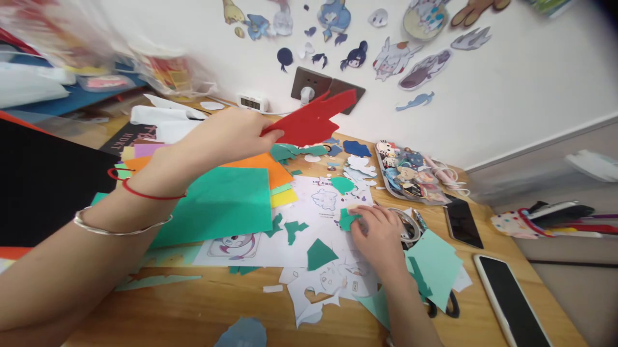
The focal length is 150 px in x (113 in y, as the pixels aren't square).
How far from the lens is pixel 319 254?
0.797 feet

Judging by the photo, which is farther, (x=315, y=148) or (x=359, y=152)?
(x=359, y=152)

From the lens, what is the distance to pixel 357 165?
401 millimetres

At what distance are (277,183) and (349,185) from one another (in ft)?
0.552

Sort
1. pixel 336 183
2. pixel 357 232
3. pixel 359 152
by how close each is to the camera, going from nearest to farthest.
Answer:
pixel 357 232 → pixel 336 183 → pixel 359 152

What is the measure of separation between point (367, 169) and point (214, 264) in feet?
1.277

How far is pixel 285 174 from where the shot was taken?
0.315 m

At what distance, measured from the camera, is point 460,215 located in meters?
0.494

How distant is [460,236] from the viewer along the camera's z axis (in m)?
0.430

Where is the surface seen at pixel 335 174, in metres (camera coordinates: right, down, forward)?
(0.064, 0.003, 0.367)

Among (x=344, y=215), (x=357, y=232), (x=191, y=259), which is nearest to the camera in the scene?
(x=191, y=259)

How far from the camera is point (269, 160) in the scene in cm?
31.5

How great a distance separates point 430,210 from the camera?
38.3 centimetres

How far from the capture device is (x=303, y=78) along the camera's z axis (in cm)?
35.0

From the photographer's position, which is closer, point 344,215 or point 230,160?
point 230,160

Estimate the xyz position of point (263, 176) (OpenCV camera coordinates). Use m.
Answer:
(-0.084, 0.006, 0.283)

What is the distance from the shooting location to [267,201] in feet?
0.854

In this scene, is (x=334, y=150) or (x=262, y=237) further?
(x=334, y=150)

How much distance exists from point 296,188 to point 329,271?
18.7 cm

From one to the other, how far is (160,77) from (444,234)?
0.770 metres

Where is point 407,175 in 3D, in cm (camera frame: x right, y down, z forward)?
(26.0, 0.5, 40.2)

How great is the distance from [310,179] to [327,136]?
13.0 centimetres

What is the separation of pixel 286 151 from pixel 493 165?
683 mm
